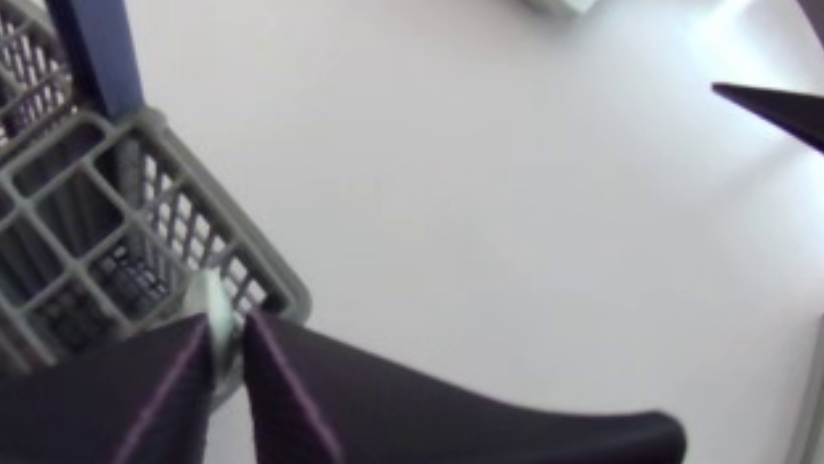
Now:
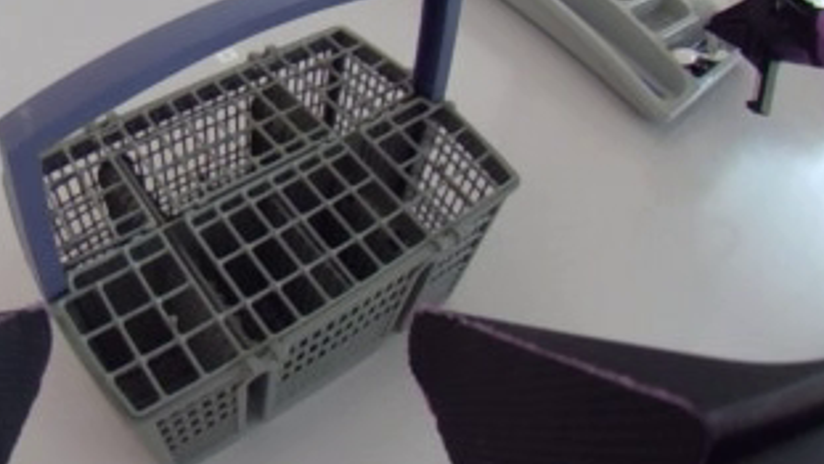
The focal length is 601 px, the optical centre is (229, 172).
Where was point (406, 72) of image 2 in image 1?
[59, 49]
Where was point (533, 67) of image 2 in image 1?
out of view
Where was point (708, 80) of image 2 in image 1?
out of view
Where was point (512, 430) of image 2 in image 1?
on the gripper
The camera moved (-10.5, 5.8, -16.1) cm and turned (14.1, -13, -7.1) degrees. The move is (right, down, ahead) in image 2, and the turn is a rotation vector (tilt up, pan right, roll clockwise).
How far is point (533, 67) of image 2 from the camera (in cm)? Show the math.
Match in image 1: out of view, so can't triangulate
Estimated depth ≈ 51.3 cm
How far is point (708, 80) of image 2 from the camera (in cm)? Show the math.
Match in image 1: out of view, so can't triangulate
Estimated depth ≈ 46.4 cm
